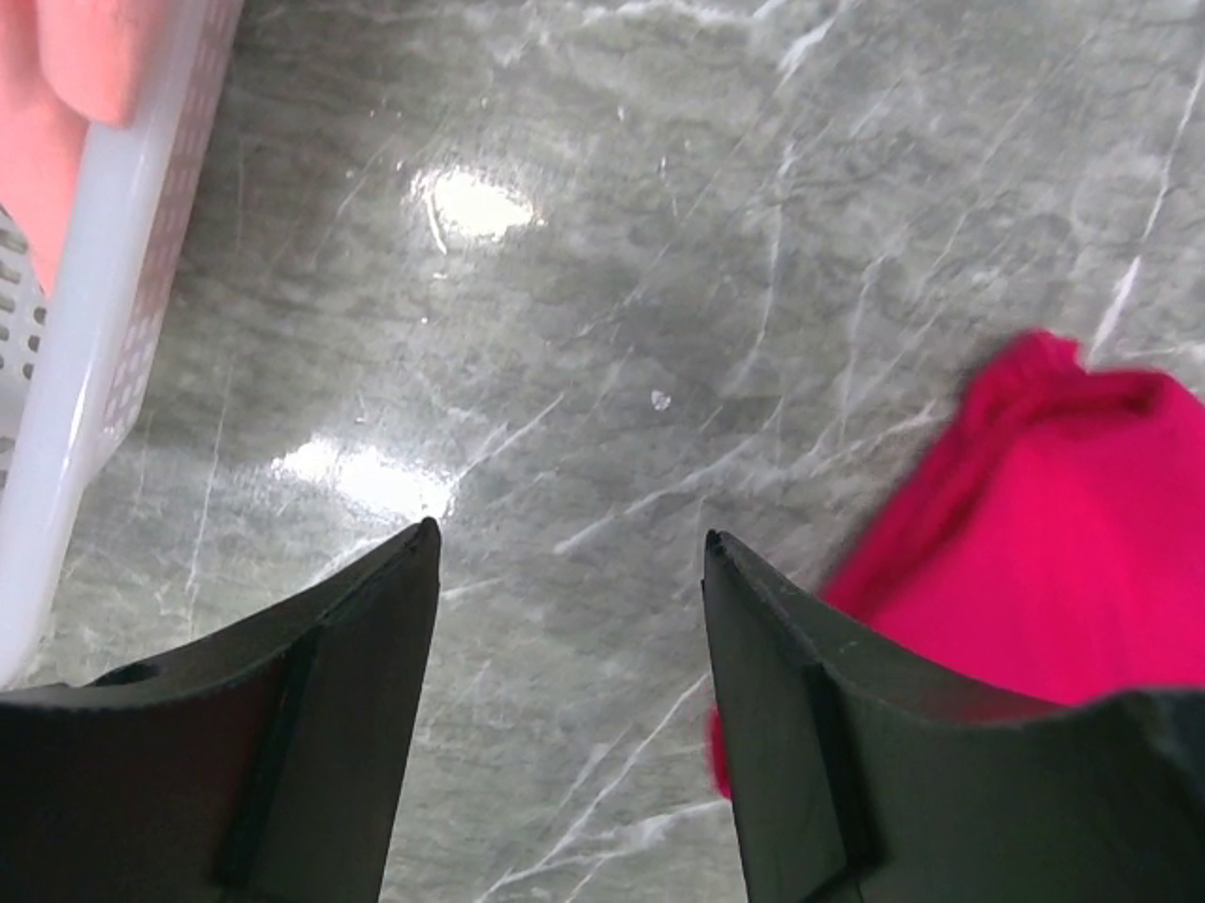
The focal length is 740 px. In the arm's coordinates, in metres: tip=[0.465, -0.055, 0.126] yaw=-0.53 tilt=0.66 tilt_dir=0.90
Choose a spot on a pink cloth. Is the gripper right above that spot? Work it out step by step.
Pink cloth: at (72, 55)
Spot straight below the gripper: (551, 436)
Offset right in the image ≈ -0.077 m
Offset up in the image ≈ 0.086 m
Image right, in the arm's axes = (cos(yaw), sin(yaw)) = (cos(-0.53), sin(-0.53)) = (0.863, -0.506)
Image up, in the arm's axes = (-sin(yaw), cos(yaw)) = (0.506, 0.863)
Move = offset right × image right + offset up × image up = -0.077 × (0.863, -0.506) + 0.086 × (0.506, 0.863) = (-0.023, 0.113) m
Goal = tip + move = (0.465, -0.055) + (-0.023, 0.113) = (0.442, 0.058) m
Length of the move = √((-0.023)² + 0.113²) = 0.115 m
Lined up (within 0.02 m)? 0.115 ≥ 0.02, so no
